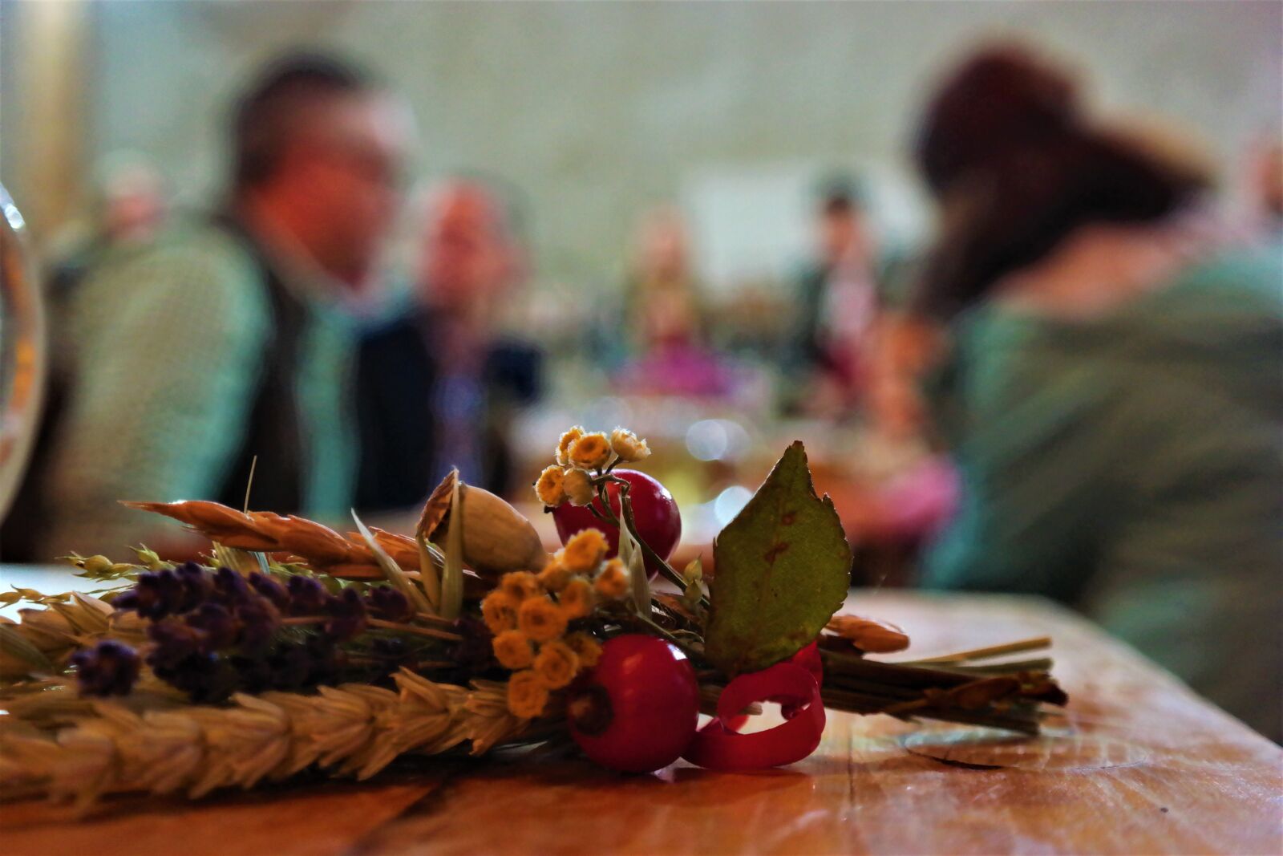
<question>Taking depth into account, what's the distance between the nut in husk at (484, 530) and the green leaf at (776, 570)?
[a] 6.4 cm
[b] 9.0 cm
[c] 3.3 cm
[d] 4.6 cm</question>
<answer>d</answer>
<question>How far is the dried foliage stem at (289, 538) located from the spot at (1001, 715)?
[a] 12.5 cm
[b] 25.4 cm</question>
<answer>a</answer>
<question>the depth at the green leaf at (776, 570)?
[a] 42.5 cm
[b] 29.4 cm</question>
<answer>b</answer>
